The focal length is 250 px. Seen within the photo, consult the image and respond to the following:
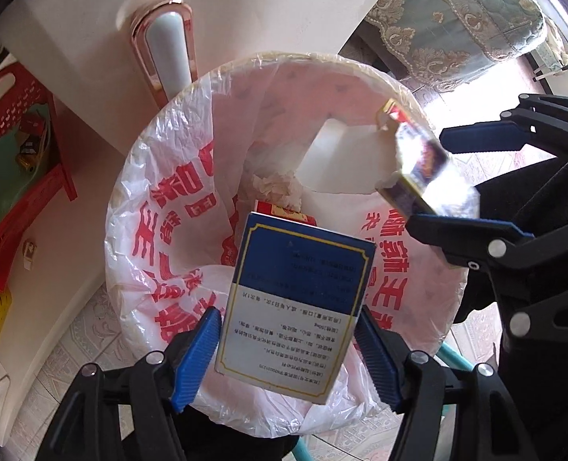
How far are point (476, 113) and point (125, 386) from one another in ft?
3.120

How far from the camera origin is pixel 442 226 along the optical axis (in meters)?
0.086

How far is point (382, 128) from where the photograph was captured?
0.374 ft

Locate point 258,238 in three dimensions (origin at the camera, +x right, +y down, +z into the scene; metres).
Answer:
(-0.011, 0.004, 0.110)

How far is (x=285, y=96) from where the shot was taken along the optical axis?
0.526ft

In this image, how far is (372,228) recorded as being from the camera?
0.262 m

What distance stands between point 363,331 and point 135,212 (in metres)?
0.128

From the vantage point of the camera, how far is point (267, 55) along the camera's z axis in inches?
4.82

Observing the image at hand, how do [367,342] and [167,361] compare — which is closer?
[167,361]

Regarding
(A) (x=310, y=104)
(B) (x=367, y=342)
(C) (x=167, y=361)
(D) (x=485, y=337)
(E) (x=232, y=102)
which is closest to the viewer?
(C) (x=167, y=361)

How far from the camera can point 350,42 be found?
1.403ft

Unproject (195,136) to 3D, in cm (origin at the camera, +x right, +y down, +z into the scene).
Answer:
(-5.1, -5.5, 12.8)

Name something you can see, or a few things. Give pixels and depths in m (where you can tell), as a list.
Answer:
- blue-and-white medicine box (297,313): 0.104 m
- playing-card box (429,174): 0.102 m
- red packet (287,214)
- lined trash bin (158,186): 0.129 m

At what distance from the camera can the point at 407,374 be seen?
66mm

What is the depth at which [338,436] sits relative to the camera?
0.402m

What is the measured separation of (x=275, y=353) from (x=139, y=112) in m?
0.154

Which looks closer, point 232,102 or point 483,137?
point 483,137

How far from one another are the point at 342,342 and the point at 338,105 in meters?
0.166
